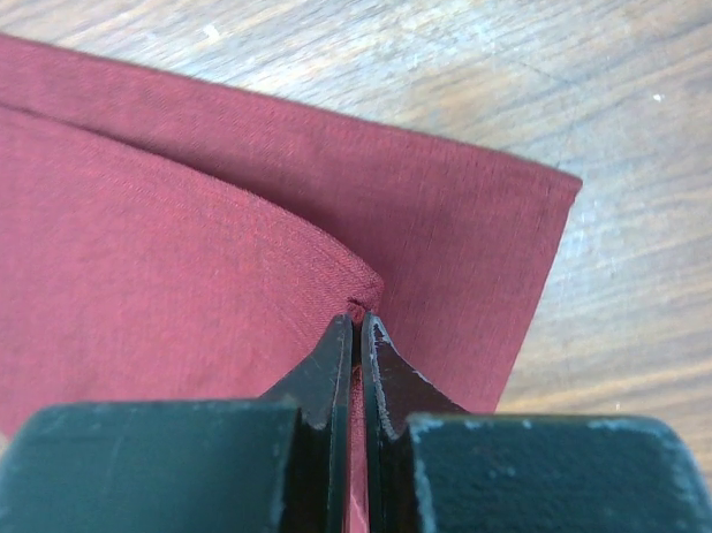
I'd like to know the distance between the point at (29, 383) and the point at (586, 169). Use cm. 33.9
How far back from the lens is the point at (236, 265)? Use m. 0.231
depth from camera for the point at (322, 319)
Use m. 0.218
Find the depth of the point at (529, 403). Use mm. 229
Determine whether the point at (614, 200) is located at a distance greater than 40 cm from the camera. No
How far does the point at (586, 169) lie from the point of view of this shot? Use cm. 18.7
